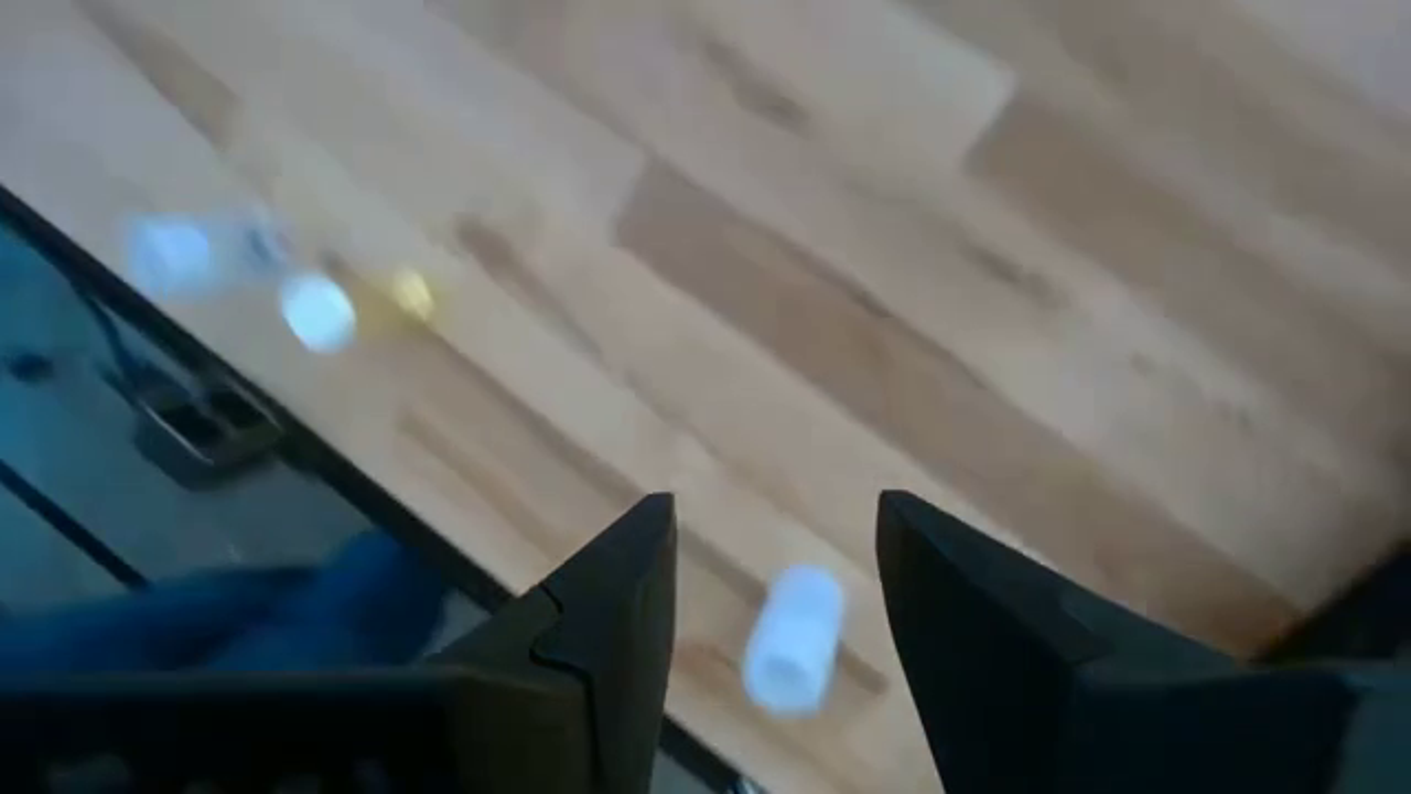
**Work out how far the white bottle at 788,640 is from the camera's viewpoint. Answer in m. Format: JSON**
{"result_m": 0.265}

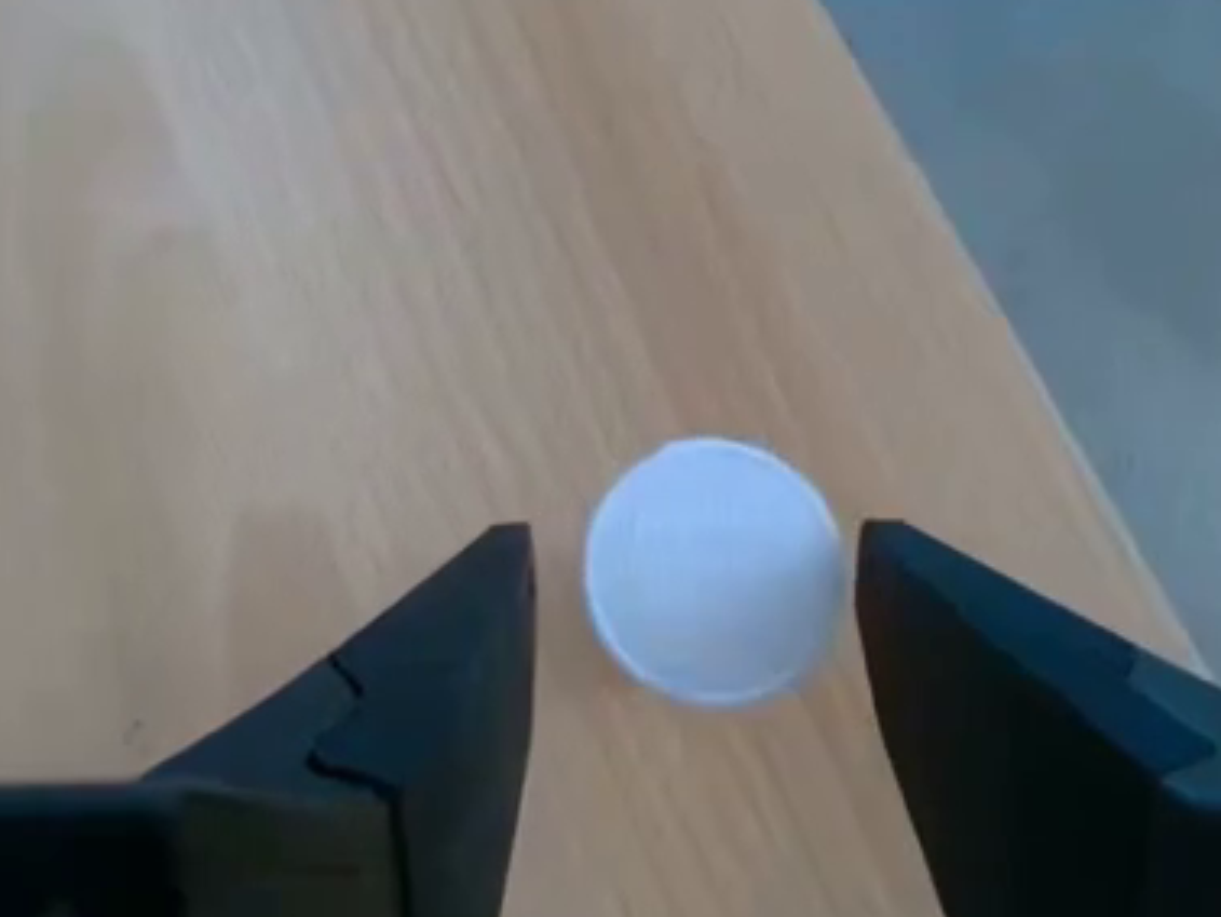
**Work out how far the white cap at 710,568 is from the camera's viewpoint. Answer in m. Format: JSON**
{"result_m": 0.103}

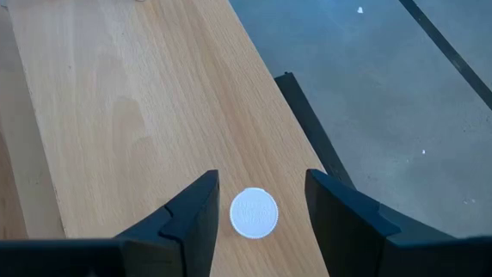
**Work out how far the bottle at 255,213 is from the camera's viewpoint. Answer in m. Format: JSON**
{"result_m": 0.148}

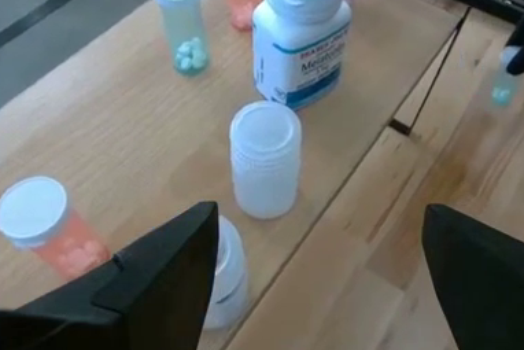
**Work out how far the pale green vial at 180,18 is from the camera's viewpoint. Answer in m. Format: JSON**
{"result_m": 0.257}

